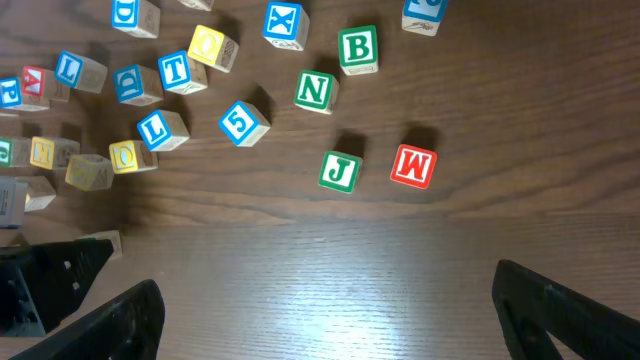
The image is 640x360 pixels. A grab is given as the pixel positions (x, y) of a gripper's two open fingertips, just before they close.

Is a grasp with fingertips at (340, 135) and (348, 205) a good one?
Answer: Yes

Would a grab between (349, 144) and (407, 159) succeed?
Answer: No

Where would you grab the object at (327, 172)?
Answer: [[315, 162], [371, 177]]

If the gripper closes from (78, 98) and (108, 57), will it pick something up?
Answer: Yes

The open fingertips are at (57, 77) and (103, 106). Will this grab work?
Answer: No

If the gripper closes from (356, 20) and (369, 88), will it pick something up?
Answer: Yes

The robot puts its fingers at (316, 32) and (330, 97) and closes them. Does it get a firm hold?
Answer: No

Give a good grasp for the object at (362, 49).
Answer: [[330, 58], [391, 52]]

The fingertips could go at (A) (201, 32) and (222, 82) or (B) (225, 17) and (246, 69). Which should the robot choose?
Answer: A

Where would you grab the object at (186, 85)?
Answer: [[165, 50], [240, 75]]

